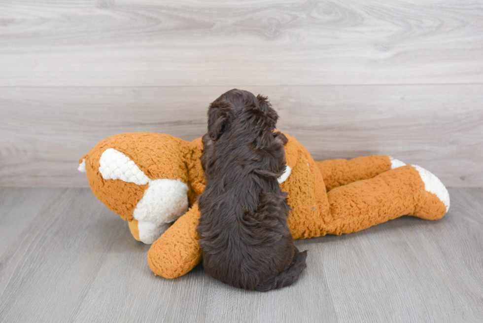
Which one's further back, the point at (136,265) or the point at (284,77)? Tell me briefly.
Answer: The point at (284,77).
Which one's further back, the point at (9,61) or the orange plush toy at pixel (309,186)? Tell me briefly.
Answer: The point at (9,61).
The point at (68,238) — depth? Answer in inches. Tell me briefly.
Answer: Around 26.4 inches.
